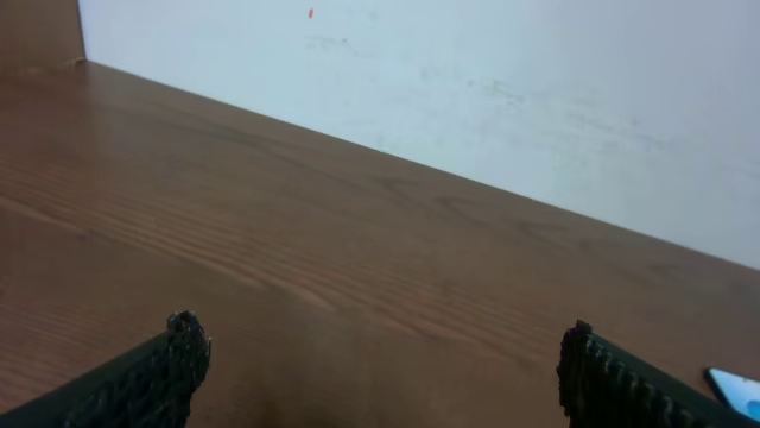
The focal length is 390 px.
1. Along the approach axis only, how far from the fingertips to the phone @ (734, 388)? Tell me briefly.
Estimated 18.2 cm.
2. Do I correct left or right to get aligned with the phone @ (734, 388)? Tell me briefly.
I'd say right.
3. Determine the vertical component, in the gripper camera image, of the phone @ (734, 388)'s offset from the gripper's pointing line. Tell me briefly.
Just 23.3 cm down.
